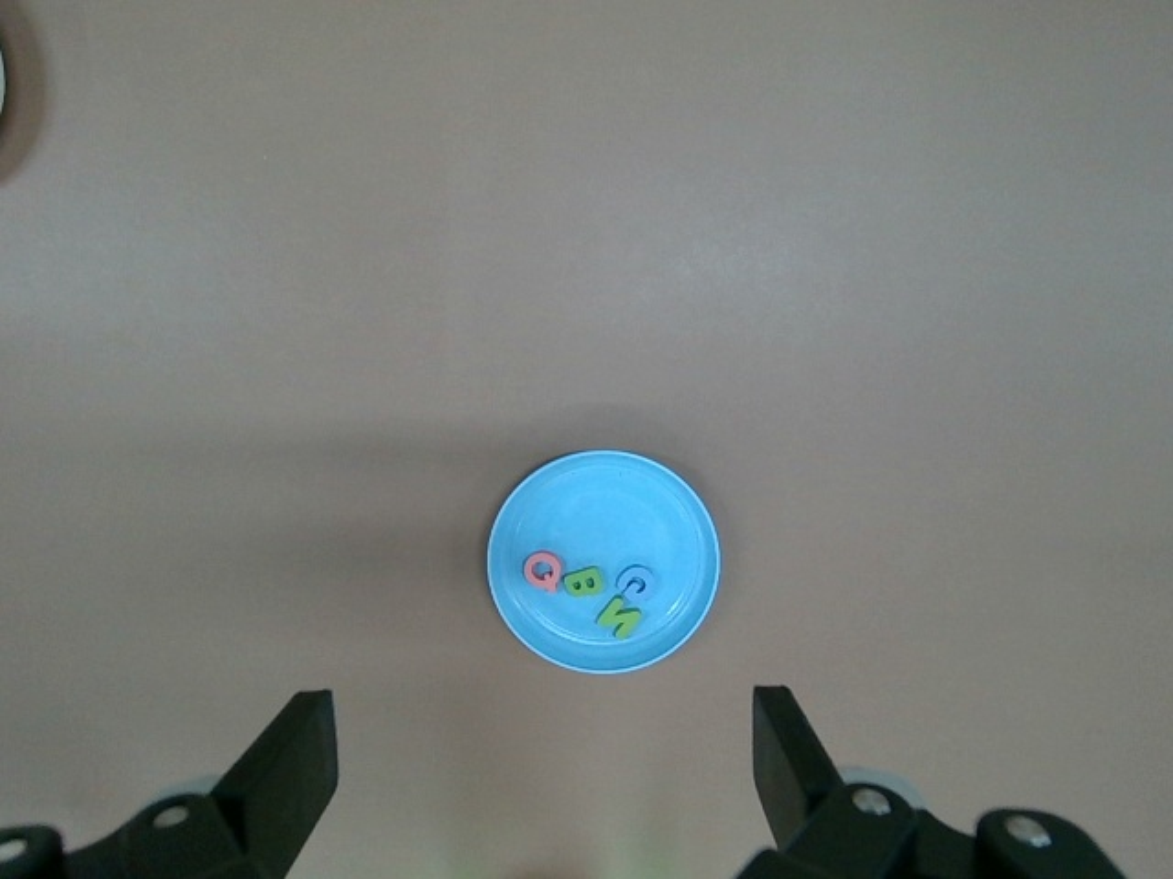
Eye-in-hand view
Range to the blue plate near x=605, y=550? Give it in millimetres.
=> 623 millimetres
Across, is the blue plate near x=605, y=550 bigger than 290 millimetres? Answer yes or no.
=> no
